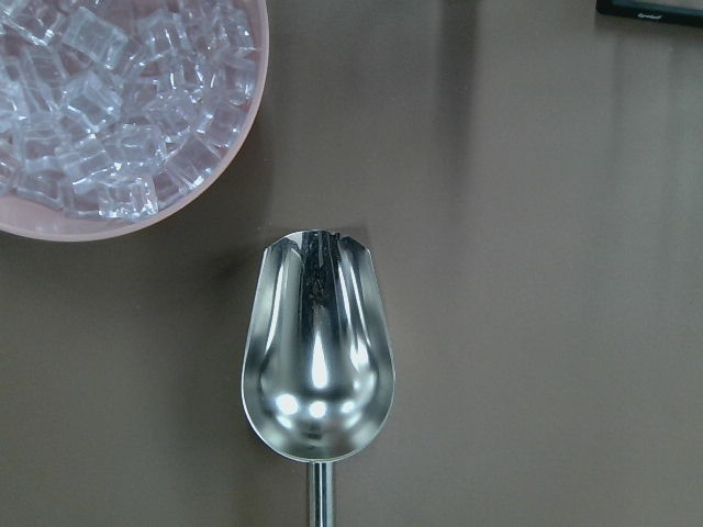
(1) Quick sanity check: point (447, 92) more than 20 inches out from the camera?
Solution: No
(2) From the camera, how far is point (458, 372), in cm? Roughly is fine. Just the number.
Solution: 37
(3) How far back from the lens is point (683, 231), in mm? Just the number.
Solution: 368
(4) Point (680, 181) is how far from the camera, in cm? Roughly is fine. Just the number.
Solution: 37
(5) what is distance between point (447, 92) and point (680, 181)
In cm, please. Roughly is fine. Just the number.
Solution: 18
